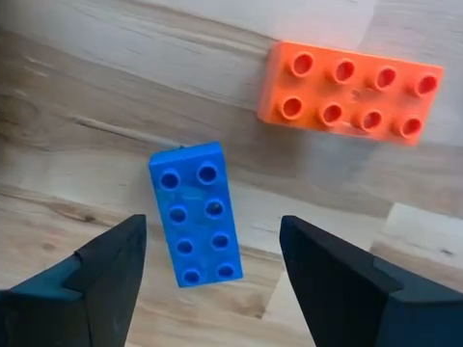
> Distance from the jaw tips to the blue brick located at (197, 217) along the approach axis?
It's 0.03 metres.
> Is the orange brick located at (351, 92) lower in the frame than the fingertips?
No.
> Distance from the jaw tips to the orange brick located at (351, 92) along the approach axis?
It's 0.03 metres.
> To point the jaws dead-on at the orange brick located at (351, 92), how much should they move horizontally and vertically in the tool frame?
Move 0.05 metres right and 0.04 metres up.
